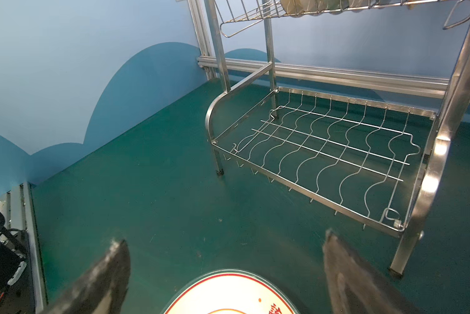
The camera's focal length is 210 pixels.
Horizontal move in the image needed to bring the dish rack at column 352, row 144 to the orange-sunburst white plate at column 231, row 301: left.
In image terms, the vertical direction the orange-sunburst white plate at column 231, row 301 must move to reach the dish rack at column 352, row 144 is up.
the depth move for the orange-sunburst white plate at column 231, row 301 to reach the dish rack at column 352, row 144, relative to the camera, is farther
